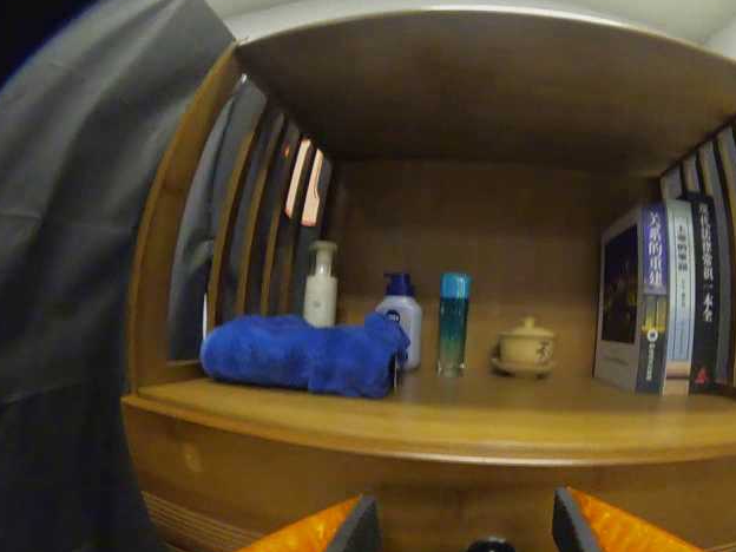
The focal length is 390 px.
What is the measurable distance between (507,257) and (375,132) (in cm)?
30.1

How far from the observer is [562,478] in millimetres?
162

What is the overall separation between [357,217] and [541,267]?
310 mm

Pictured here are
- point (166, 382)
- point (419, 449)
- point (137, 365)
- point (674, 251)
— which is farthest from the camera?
point (674, 251)

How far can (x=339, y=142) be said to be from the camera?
0.589m

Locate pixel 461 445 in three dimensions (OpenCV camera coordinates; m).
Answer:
(0.049, 0.108, 0.192)

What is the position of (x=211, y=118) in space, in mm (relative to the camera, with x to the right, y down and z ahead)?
(-164, -182, 330)

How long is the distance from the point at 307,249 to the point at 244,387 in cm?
30.2

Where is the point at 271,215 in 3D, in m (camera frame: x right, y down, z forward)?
(-0.126, -0.091, 0.484)

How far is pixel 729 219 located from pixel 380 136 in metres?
0.496

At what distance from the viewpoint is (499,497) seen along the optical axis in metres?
0.169

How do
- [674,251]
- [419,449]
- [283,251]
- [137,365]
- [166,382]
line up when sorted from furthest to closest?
1. [283,251]
2. [674,251]
3. [166,382]
4. [137,365]
5. [419,449]

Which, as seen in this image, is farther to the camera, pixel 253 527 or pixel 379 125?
pixel 379 125

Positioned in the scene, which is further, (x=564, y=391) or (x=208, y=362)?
(x=564, y=391)

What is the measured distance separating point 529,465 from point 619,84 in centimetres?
44.6

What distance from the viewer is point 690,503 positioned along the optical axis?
132 mm

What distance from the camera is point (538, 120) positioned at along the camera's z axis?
0.448 meters

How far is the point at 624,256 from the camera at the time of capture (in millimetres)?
416

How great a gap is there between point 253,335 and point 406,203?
15.49 inches

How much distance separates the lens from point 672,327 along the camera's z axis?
32.1cm

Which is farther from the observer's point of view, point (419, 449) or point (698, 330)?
point (698, 330)

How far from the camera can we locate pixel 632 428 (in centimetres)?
19.5

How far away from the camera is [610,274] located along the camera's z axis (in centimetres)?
46.4
